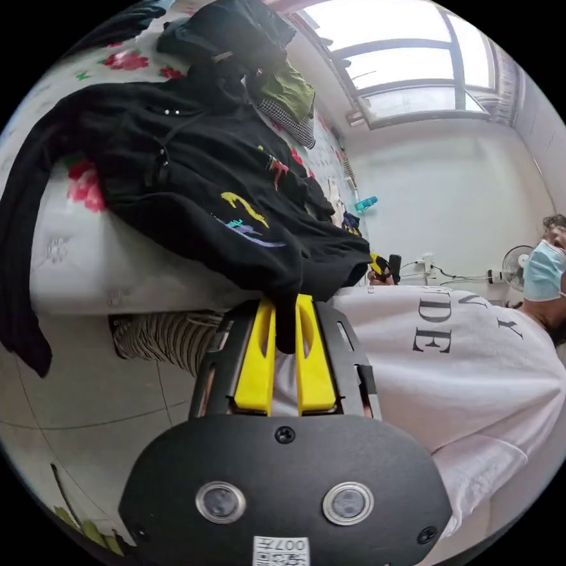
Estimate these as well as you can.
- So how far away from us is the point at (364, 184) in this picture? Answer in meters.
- Around 1.70 m
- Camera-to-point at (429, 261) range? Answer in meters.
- Around 1.30 m
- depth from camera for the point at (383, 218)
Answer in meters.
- Around 1.59 m
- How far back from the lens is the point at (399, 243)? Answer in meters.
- Around 1.50 m
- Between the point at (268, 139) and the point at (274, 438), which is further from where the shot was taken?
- The point at (268, 139)
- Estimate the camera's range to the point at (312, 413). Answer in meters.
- Around 0.06 m
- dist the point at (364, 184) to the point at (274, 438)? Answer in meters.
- Around 2.18 m
